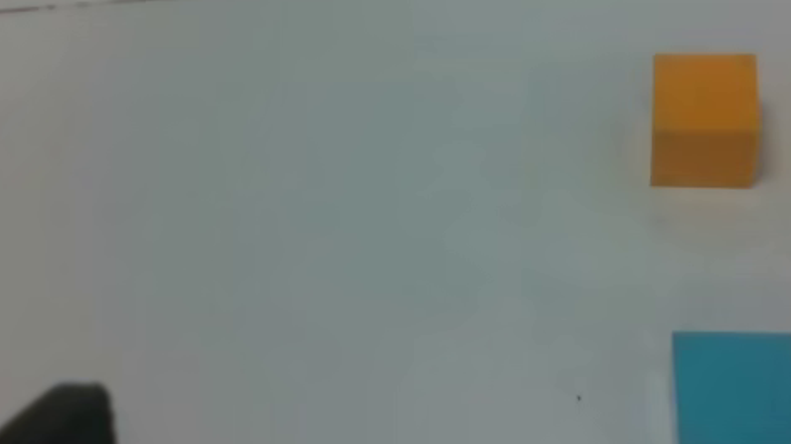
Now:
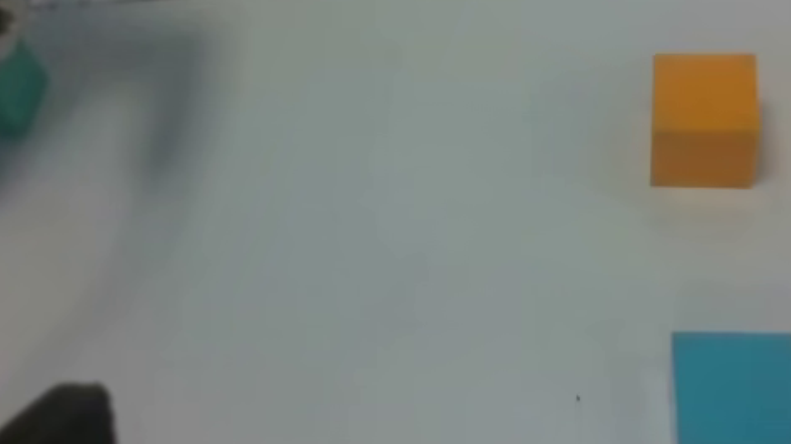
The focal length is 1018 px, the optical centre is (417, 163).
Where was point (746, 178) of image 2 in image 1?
[746, 178]
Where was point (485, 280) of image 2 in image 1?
[484, 280]
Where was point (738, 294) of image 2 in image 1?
[738, 294]
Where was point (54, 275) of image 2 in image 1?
[51, 275]
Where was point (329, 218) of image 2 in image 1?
[327, 218]
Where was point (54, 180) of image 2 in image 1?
[52, 179]
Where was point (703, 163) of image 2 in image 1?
[703, 163]
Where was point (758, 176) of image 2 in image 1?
[758, 176]
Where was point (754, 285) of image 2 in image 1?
[755, 285]
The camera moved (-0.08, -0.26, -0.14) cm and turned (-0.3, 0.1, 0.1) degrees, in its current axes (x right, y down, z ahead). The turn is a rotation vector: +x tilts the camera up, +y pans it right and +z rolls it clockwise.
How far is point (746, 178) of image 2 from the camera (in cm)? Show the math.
Match in image 1: (746, 178)
Lens distortion: small
Corrected for the turn = (746, 178) rotated by (0.3, -0.1, -0.1) degrees = (744, 172)
Shift in y = 172 - 178 = -6 px, too small to triangulate
Depth by eye ≈ 39.3 cm
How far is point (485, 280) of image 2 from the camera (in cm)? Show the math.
Match in image 1: (484, 280)
Lens distortion: small
Corrected for the turn = (484, 280) rotated by (0.3, -0.1, -0.1) degrees = (482, 274)
Shift in y = 274 - 280 = -6 px, too small to triangulate
Depth by eye ≈ 38.9 cm
